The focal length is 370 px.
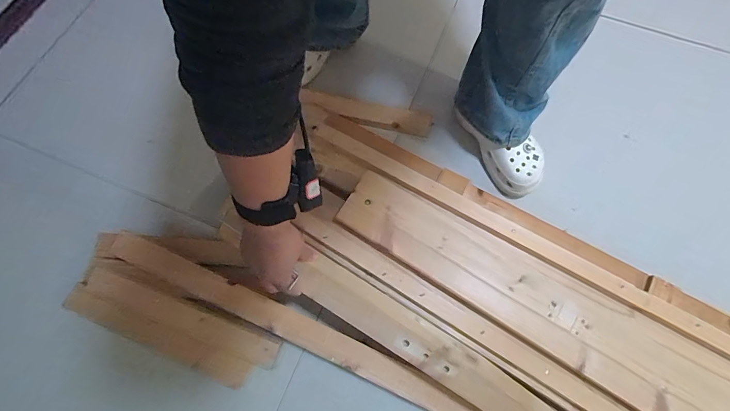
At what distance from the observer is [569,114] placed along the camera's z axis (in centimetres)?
109.7

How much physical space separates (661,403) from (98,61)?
4.382 feet

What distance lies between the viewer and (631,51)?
1.016 meters

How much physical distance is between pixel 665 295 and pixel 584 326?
19.8 centimetres

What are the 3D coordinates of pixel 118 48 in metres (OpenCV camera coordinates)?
(-0.653, -0.415, 0.982)

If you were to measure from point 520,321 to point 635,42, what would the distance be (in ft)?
3.040

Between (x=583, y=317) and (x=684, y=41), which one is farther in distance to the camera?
(x=684, y=41)

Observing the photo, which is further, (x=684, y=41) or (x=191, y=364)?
(x=684, y=41)

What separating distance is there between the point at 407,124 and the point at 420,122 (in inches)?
1.07

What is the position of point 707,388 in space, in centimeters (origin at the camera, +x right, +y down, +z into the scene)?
(47.4, 25.3, 51.3)

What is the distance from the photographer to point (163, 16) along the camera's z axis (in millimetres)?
1074

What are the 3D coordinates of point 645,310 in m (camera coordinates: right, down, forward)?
(0.426, 0.160, 0.563)

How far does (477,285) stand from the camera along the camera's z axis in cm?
55.9

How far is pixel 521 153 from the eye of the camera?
2.233 feet

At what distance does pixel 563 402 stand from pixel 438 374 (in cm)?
18.1

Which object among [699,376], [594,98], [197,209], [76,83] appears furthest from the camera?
[594,98]

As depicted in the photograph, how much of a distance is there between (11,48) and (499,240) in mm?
1104

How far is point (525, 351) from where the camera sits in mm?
533

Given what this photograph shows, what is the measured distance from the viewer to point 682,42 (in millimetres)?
958

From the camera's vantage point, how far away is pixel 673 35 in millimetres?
968

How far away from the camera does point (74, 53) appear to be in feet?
2.912

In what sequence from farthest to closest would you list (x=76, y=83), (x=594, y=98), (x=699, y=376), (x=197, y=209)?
(x=594, y=98) → (x=76, y=83) → (x=197, y=209) → (x=699, y=376)
